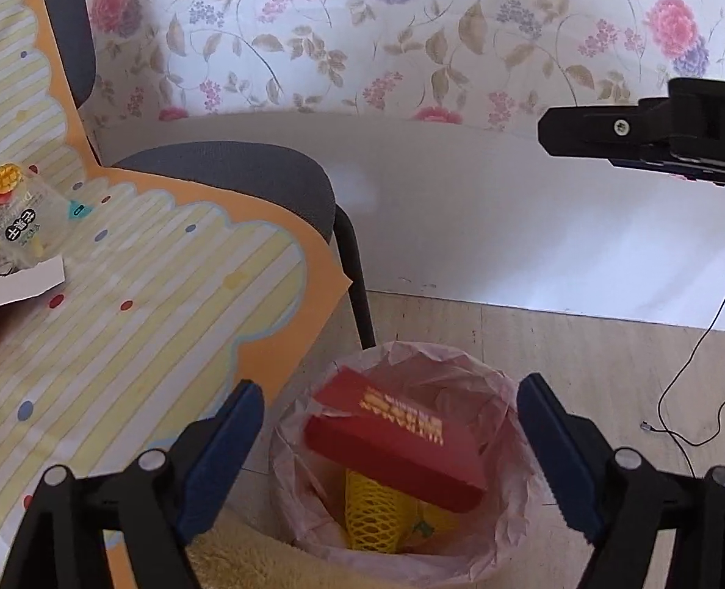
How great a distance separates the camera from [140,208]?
0.290m

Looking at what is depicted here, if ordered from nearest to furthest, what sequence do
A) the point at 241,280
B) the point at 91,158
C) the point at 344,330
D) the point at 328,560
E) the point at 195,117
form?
the point at 241,280 → the point at 328,560 → the point at 91,158 → the point at 195,117 → the point at 344,330

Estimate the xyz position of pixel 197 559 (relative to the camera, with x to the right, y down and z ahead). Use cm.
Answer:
(-12.5, 19.4, 20.7)

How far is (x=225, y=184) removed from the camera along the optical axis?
0.296m

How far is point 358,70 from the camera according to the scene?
51.4 cm

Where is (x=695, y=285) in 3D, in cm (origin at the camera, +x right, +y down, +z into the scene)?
(82.7, -1.9, 66.7)

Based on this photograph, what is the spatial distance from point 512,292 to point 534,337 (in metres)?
0.114

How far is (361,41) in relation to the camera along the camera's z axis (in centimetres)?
47.8

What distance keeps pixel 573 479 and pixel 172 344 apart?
0.647 ft

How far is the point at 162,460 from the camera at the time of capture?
71 mm

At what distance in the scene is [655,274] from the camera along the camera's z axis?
674mm

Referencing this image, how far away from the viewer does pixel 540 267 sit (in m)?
0.730

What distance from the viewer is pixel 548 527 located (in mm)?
491

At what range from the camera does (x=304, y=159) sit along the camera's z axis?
1.092 ft

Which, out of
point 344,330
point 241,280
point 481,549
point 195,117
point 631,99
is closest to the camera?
point 241,280

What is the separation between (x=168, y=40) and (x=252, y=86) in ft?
0.657

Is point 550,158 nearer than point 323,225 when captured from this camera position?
No

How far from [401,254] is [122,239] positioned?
58.4cm

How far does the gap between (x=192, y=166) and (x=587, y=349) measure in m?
0.833

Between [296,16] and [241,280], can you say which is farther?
[296,16]

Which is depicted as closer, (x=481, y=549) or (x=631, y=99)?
(x=481, y=549)

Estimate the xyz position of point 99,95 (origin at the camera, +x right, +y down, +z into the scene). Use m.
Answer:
(-0.576, -0.419, 0.576)

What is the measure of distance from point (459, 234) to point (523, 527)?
21.66 inches
